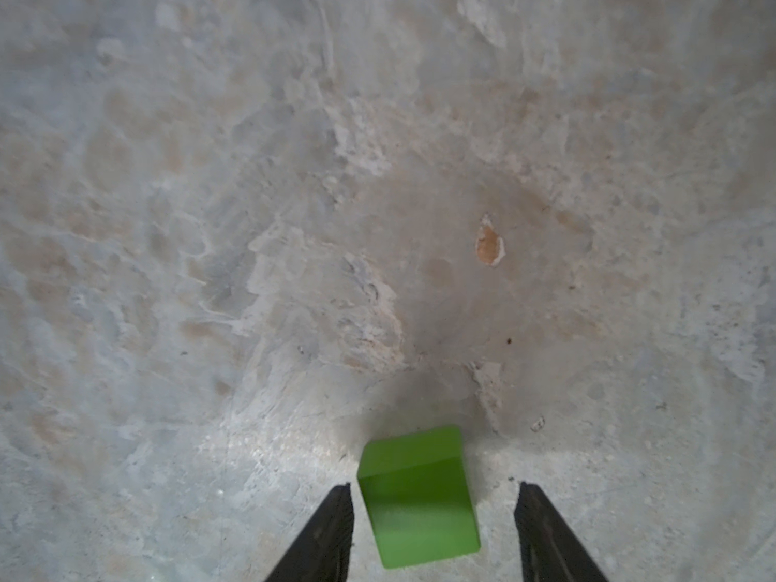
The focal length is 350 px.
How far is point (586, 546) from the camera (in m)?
0.12
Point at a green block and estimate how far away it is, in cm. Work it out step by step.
Location: (411, 471)
Endpoints: (367, 507), (467, 488)
Apparent span = √((467 − 367)² + (507 − 488)²) = 102 px
Physical span ≈ 2.8 cm
Distance = focal length × physical span / apparent span = 350 × 2.8 / 102 = 9.6 cm
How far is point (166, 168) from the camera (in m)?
0.09
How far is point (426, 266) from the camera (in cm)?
9.8
